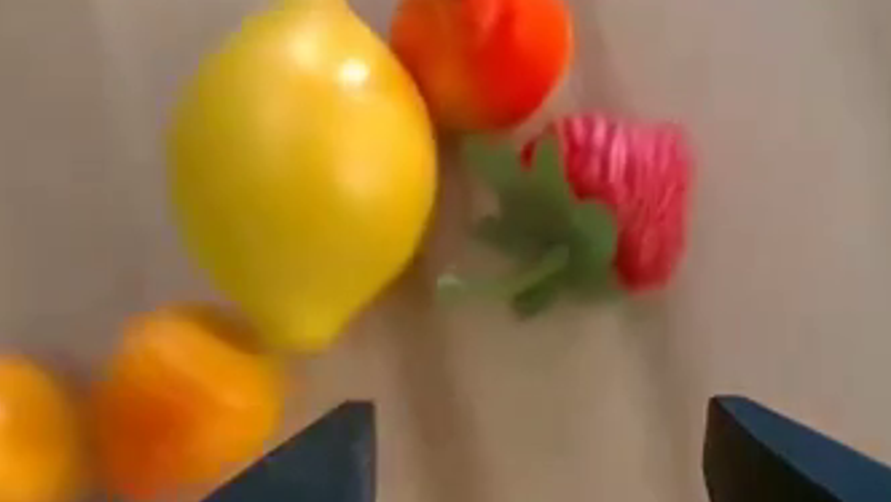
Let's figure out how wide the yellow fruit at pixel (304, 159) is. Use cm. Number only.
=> 4.5
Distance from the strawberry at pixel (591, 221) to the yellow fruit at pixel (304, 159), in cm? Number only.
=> 4.9
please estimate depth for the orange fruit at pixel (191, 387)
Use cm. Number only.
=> 13.9
